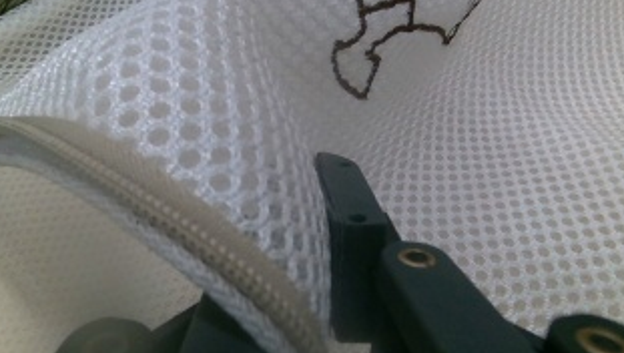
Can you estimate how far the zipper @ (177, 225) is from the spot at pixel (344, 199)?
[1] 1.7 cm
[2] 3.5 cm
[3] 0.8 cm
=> 2
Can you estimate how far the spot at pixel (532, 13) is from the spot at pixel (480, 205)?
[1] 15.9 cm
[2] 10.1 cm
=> 2
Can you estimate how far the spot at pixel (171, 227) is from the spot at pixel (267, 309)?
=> 1.8 cm
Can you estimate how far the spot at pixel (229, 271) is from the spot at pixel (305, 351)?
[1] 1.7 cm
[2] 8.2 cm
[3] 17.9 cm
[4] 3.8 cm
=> 1
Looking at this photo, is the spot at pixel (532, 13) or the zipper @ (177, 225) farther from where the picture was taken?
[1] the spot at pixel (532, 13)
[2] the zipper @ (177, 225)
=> 1
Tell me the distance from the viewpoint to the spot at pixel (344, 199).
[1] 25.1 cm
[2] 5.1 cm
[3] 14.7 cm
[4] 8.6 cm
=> 4
